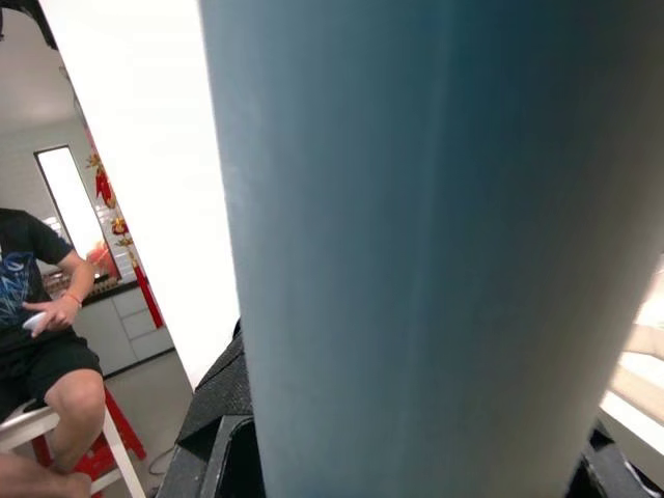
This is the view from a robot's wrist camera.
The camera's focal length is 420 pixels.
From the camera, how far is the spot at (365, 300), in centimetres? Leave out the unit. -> 4.8
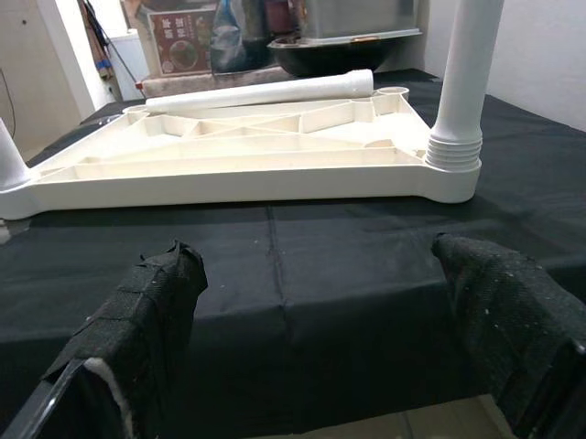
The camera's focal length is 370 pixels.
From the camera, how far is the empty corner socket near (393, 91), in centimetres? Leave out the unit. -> 64.6
